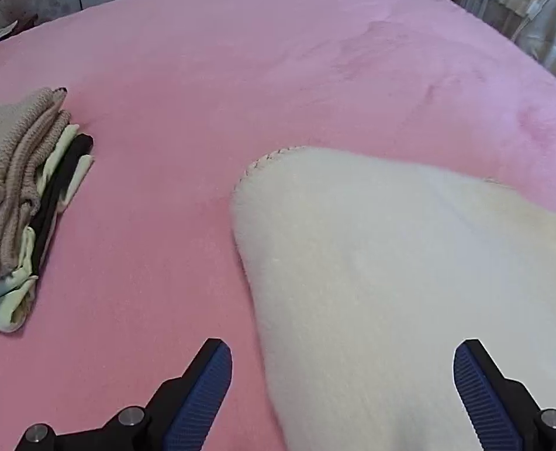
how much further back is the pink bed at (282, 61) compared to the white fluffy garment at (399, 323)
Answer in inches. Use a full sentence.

Behind the white fluffy garment at (399, 323), at a greater camera distance, sits the pink bed at (282, 61), by 13.6in.

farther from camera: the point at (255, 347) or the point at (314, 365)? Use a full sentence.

Measured from the camera, the farther of the point at (255, 347) and the point at (314, 365) is the point at (255, 347).

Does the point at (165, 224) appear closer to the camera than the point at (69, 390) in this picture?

No

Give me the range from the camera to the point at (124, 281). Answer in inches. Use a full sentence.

The distance from the camera to the point at (124, 281) is 11.8in.

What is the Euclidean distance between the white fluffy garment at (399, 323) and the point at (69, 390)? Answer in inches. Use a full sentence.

The 3D distance between the white fluffy garment at (399, 323) and the point at (69, 390) comes to 10.3in.

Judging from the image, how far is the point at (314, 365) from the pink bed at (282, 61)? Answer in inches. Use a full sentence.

The segment joining the point at (314, 365) and the pink bed at (282, 61) has a length of 19.6in.

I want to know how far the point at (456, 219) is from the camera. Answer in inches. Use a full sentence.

The distance between the lens and the point at (456, 219) is 10.4in.

